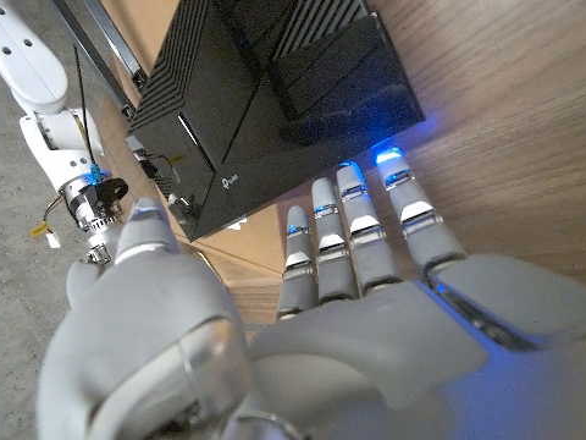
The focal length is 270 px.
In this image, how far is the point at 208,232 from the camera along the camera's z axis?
0.277 m

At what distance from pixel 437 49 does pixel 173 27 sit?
0.534 feet

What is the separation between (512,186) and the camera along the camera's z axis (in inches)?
7.28

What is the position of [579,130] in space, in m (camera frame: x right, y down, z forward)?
(0.145, -0.042, 0.160)

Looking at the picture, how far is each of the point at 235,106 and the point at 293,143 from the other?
4.4 centimetres

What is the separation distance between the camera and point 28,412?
53.4cm

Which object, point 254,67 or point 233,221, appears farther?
point 233,221

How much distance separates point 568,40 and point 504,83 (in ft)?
0.082

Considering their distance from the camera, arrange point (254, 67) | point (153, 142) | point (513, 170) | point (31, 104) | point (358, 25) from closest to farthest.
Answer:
point (358, 25), point (254, 67), point (513, 170), point (153, 142), point (31, 104)

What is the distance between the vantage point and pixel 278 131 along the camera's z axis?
16.3 centimetres

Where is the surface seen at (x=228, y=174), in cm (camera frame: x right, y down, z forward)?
(-5.0, -3.2, 20.6)

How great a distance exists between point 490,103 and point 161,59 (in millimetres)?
213

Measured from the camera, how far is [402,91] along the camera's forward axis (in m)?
0.125

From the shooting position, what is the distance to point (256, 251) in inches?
10.58

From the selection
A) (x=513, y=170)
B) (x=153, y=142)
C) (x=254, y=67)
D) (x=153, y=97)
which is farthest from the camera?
(x=153, y=142)

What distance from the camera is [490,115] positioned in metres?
0.178

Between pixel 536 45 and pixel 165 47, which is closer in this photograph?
pixel 536 45

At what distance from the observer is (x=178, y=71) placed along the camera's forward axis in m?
0.183

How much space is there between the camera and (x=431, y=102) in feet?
0.628

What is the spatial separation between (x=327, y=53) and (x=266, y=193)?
0.301 ft

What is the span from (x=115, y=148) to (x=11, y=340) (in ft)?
1.570

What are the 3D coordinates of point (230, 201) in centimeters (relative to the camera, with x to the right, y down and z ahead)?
(-5.4, -1.4, 22.5)

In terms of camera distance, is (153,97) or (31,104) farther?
(31,104)
